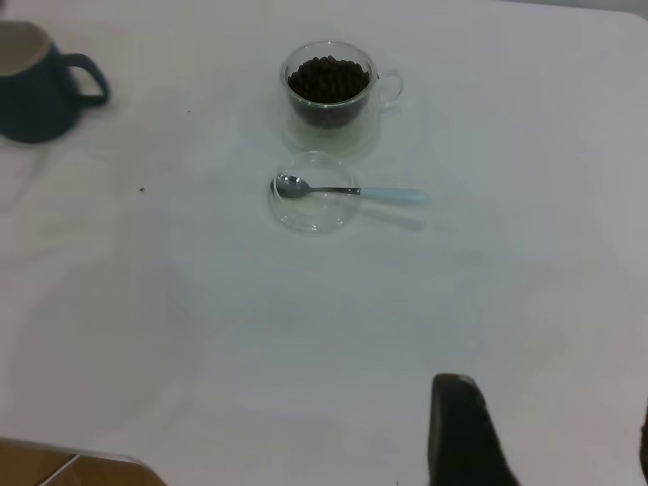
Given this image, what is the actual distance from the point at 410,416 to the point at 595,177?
0.288m

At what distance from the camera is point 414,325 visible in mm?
496

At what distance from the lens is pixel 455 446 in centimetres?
9.5

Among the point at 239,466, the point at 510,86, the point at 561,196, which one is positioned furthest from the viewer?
the point at 510,86

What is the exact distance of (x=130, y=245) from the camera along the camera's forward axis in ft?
1.763

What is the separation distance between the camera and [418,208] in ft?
1.823

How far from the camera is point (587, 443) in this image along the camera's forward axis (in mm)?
447

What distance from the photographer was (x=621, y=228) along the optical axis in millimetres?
542

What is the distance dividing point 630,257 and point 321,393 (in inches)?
11.30

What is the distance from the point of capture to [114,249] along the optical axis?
536mm

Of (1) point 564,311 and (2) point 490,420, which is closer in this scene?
(2) point 490,420

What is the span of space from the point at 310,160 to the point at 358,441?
265 millimetres

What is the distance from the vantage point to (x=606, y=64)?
2.117 ft

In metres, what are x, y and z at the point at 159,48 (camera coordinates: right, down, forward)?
(-0.170, -0.215, 0.665)

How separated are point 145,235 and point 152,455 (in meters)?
0.190

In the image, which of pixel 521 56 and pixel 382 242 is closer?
pixel 382 242

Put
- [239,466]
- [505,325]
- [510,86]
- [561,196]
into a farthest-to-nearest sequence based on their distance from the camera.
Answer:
1. [510,86]
2. [561,196]
3. [505,325]
4. [239,466]

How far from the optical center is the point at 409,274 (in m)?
0.521

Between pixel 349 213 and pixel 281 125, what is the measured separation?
0.405 feet

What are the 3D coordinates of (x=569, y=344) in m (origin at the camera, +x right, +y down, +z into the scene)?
(0.197, 0.075, 0.487)

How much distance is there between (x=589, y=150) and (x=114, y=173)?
1.466 feet

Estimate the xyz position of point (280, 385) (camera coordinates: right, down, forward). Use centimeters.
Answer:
(-2.9, 10.5, 47.2)
